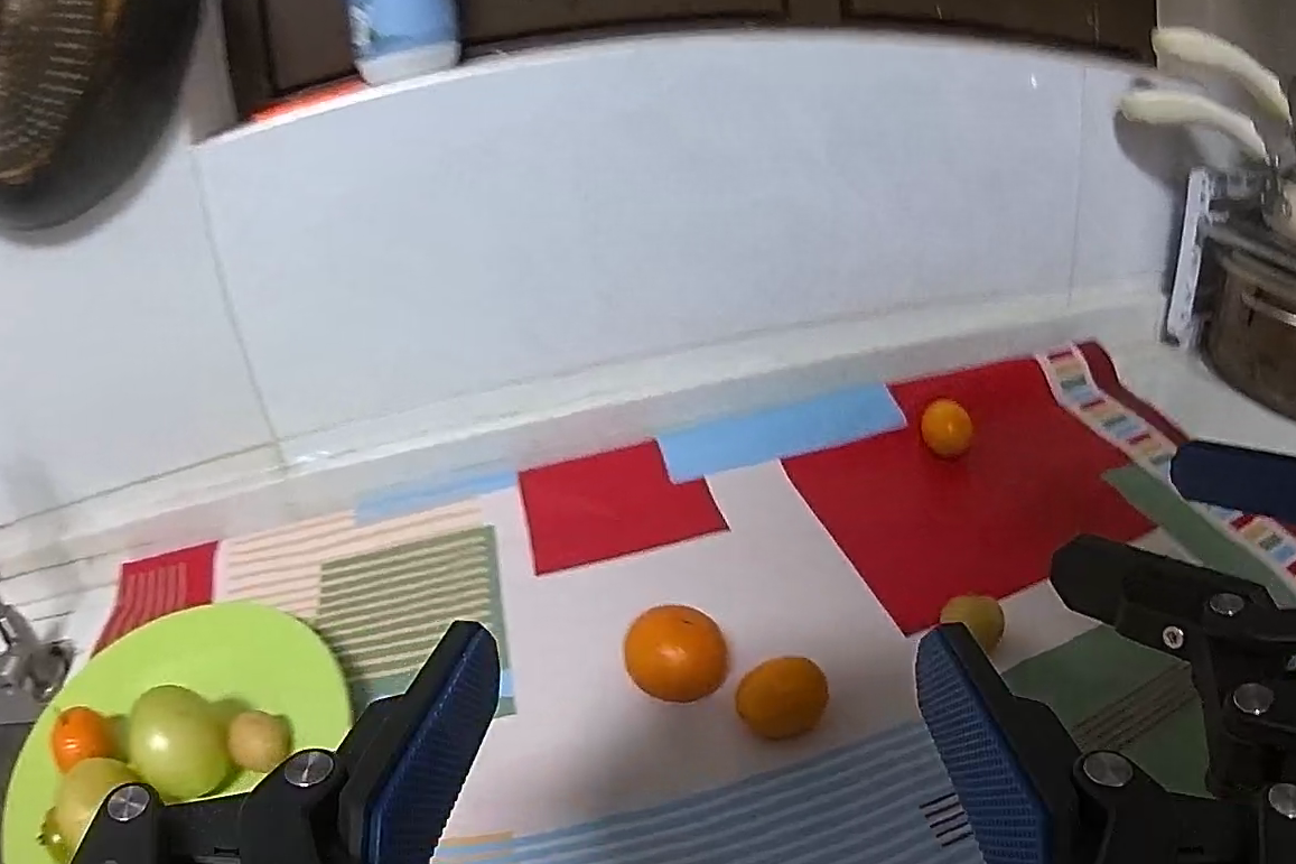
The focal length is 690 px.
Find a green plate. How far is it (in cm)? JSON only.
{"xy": [239, 652], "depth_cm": 27.7}
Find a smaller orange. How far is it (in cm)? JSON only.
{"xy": [948, 430], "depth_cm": 38.9}
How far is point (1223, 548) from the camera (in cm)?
30.4
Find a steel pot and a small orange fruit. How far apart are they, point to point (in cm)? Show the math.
Steel pot: at (1284, 340), depth ≈ 39.0 cm
Small orange fruit: at (673, 652), depth ≈ 25.5 cm
Offset across the image ≈ 48.9 cm
Depth offset = 39.0 - 25.5 = 13.5 cm
Distance = sqrt(offset across the image^2 + depth offset^2) = sqrt(48.9^2 + 13.5^2) = 50.7 cm
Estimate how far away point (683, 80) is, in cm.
33.9
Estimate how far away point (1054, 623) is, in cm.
28.3
